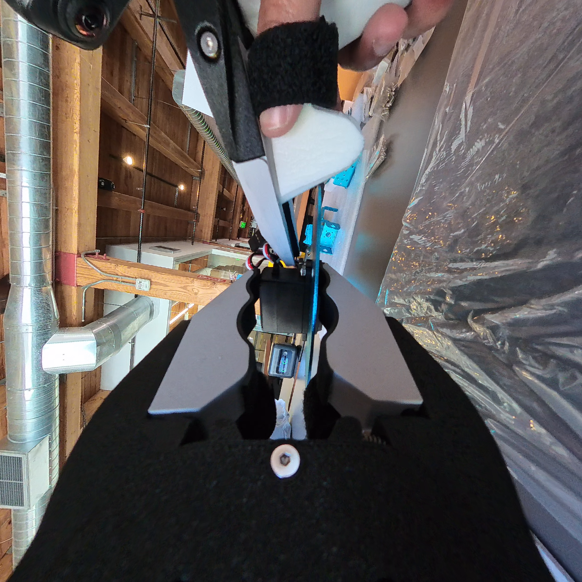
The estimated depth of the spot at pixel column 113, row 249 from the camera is 388.0 centimeters.
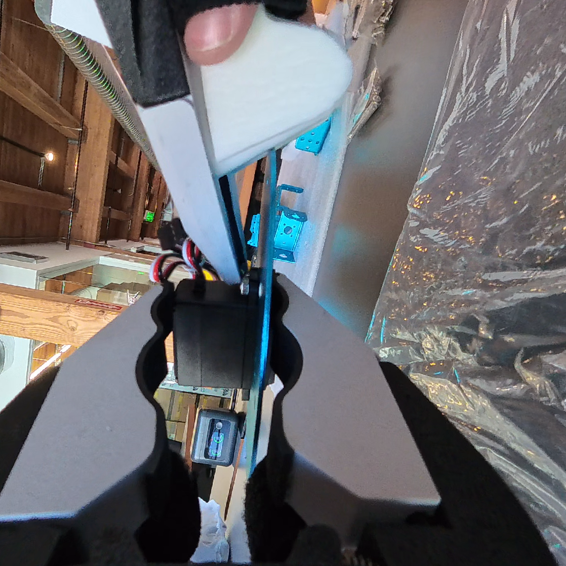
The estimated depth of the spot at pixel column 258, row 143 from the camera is 12.1 centimeters.
